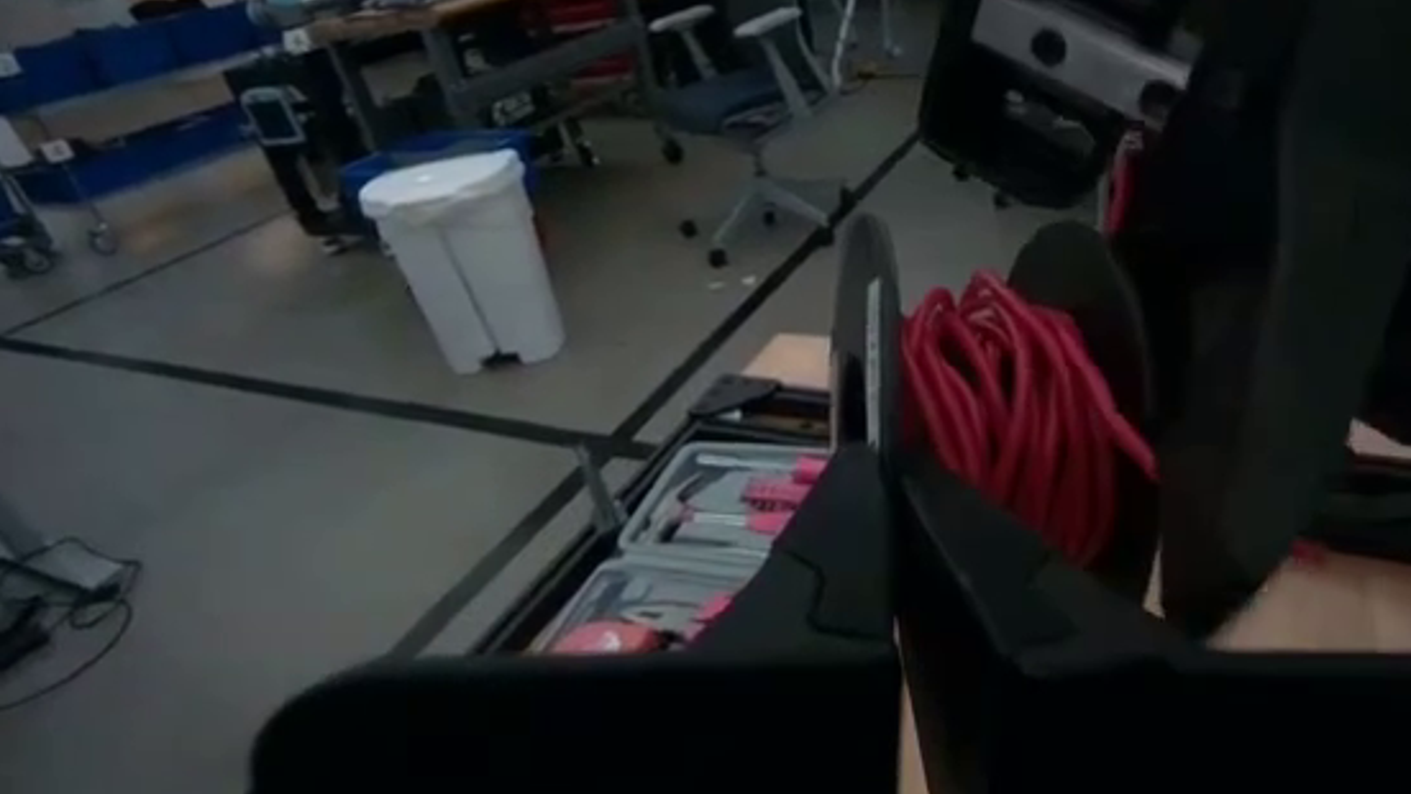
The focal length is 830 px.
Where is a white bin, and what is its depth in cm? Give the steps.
Location: (449, 208)
Endpoints: (436, 163), (485, 359)
Apparent size = √((485 - 436)² + (359 - 163)²) = 202 px
Real size ≈ 61.7 cm
Depth = focal length · real size / apparent size = 830 · 61.7 / 202 = 253.5 cm
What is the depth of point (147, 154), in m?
4.805
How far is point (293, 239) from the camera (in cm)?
416.5
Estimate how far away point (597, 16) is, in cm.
409.2
